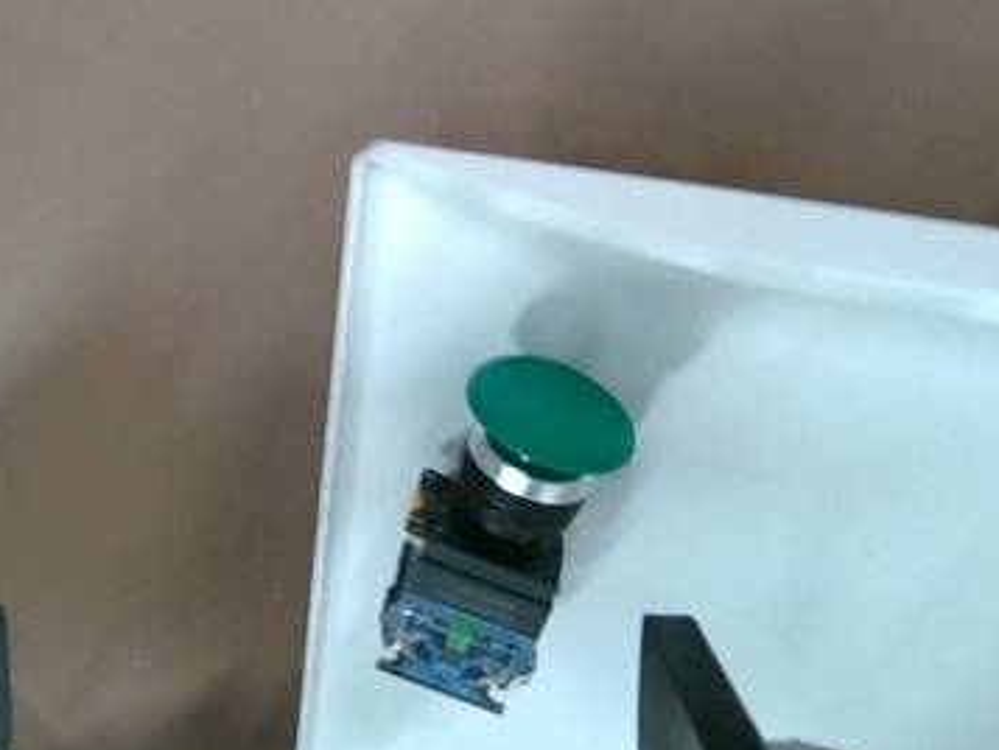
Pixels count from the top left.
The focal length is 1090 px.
How far in the gripper's pointing direction does the button located at (510, 516) lie beyond the fingertips (millimetres)? Answer: 71 mm
left or right of the jaws: the button located at (510, 516) Answer: right
